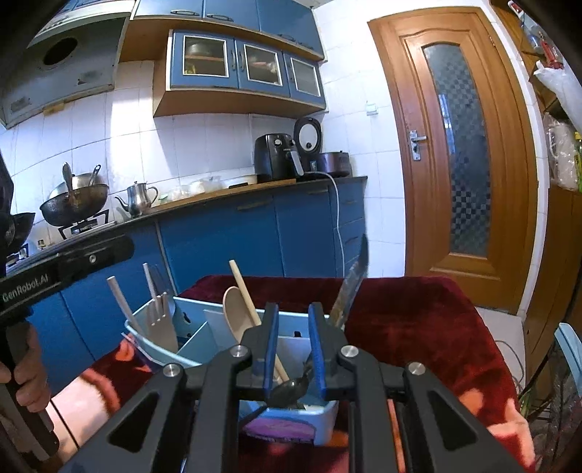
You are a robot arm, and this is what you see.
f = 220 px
how far away is the spot at pixel 150,130 from the camera in this shot
[metres] Just the number.
0.873
Give the depth of the spot at pixel 316,428 relative to the camera. [metres] Just the number.
0.125
For this image, determine the depth of the spot at pixel 191,91. [metres] Just the number.
0.737
Does the spot at pixel 300,167 sit beyond the 2 m mark from the camera?
no
Range to the spot at pixel 101,235 in metres? Just the number.
0.452
For this image, is the spot at pixel 231,97 less than 0.7 m away from the camera?
no
Estimate depth: the spot at pixel 173,246. [metres] Just the number.
0.631
